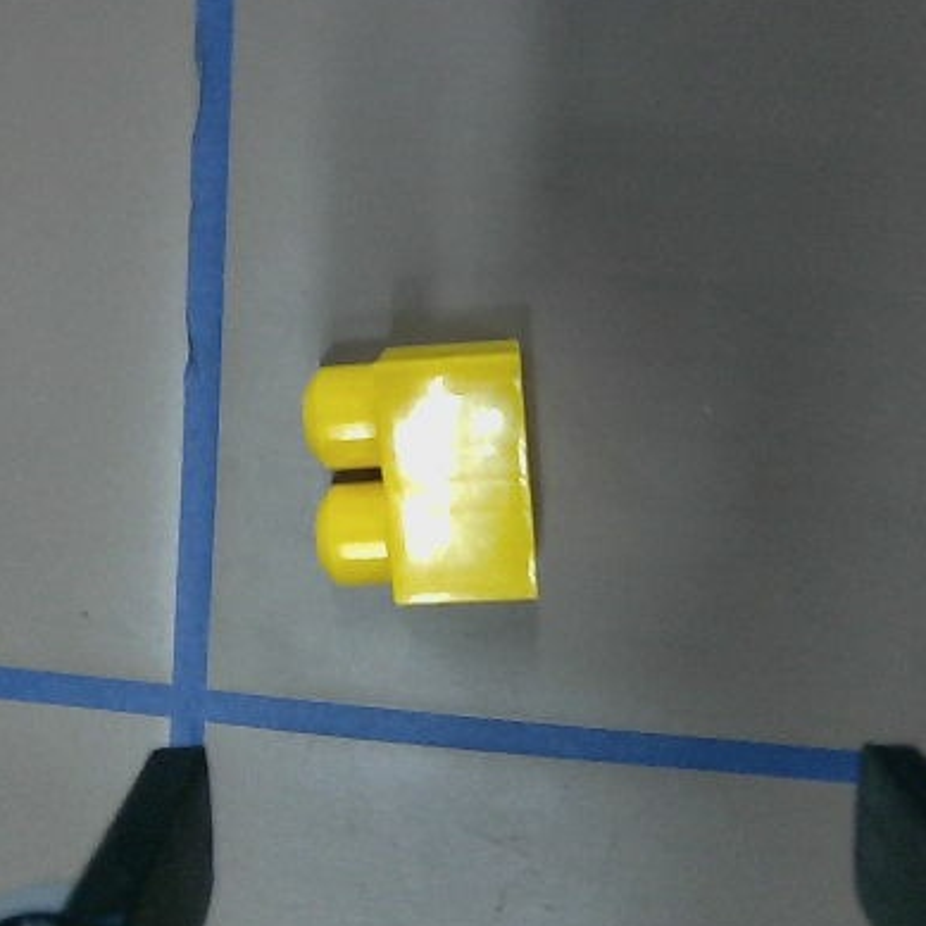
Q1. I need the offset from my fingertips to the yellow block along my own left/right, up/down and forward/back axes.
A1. Go 1.8 centimeters to the left, 0.6 centimeters up and 11.8 centimeters forward.

